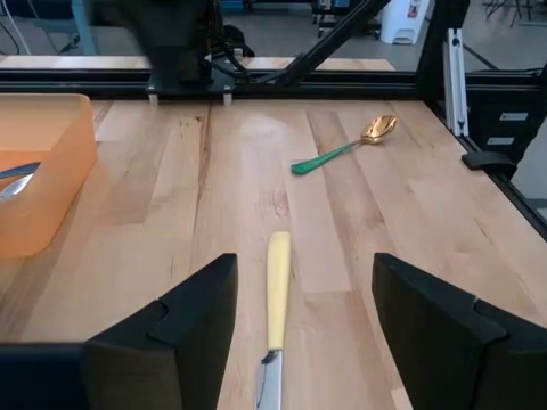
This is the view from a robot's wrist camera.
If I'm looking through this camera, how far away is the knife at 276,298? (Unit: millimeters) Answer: Its depth is about 282 millimeters.
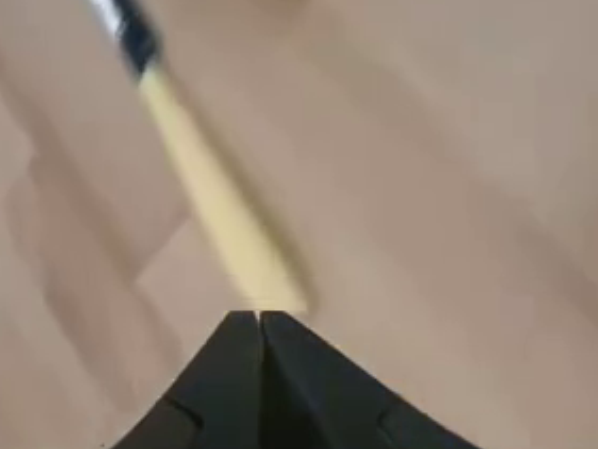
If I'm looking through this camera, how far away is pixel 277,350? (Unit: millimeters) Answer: Its depth is about 90 millimeters.
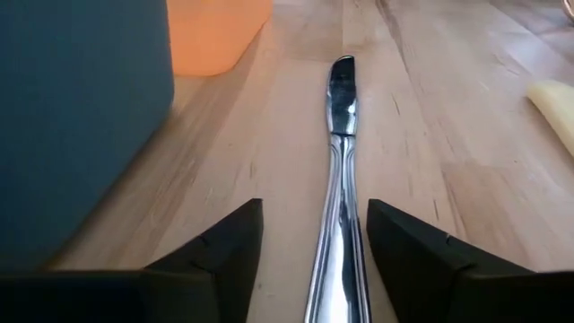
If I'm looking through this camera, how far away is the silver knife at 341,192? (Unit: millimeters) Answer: Its depth is about 114 millimeters.
